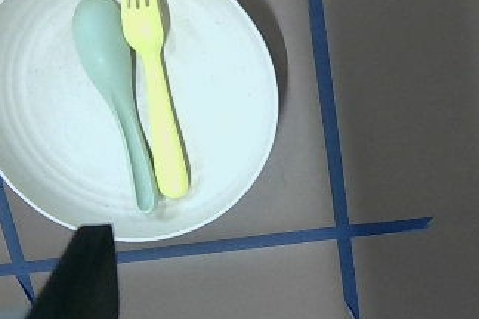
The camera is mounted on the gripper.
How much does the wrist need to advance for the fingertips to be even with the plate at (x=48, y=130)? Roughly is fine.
about 0.30 metres
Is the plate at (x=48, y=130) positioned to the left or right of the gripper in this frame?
left
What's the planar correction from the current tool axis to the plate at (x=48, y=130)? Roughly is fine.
0.17 metres to the left and 0.06 metres down
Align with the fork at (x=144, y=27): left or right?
left
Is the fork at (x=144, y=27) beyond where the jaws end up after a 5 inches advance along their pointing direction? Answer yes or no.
yes
